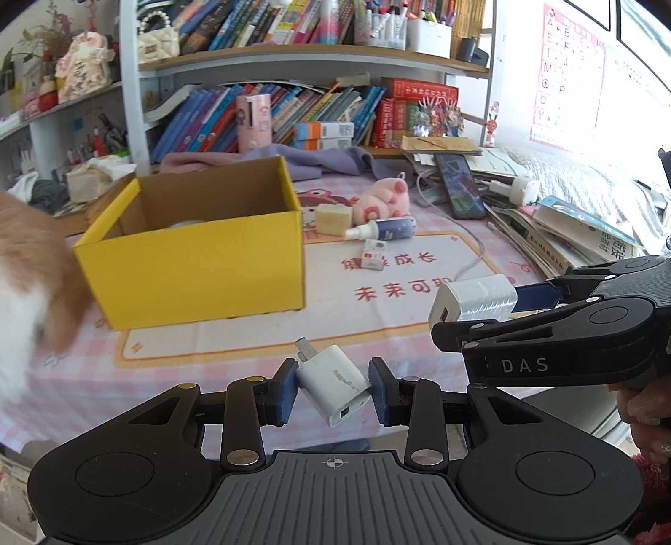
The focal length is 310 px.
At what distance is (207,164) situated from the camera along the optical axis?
0.633 metres

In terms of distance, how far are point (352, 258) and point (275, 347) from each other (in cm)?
18.1

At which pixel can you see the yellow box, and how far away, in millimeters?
(196, 272), 285 millimeters

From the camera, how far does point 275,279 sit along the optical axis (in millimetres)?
314

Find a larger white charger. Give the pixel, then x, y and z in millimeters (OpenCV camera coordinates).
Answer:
[476, 299], at (85, 15, 176)

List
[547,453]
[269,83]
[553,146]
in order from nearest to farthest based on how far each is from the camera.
[547,453], [269,83], [553,146]

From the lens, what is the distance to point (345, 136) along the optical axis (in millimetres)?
758

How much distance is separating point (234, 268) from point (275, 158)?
0.221 meters

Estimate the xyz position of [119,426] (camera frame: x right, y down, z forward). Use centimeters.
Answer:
(-5.7, 3.9, 6.0)

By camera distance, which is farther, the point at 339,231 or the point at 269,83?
the point at 269,83

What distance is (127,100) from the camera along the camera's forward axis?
0.548 m

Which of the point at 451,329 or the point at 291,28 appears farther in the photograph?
the point at 291,28

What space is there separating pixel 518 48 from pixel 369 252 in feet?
3.826

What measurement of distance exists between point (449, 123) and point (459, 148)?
213mm

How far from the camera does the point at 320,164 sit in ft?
2.298

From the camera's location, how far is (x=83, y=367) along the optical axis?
0.251 m

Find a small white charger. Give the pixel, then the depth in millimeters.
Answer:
(333, 388), 126 millimeters

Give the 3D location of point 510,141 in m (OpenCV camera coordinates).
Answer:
(0.718, -0.549, 1.075)

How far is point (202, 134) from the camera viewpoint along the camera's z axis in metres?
0.724

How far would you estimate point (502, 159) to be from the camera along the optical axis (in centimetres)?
66.9
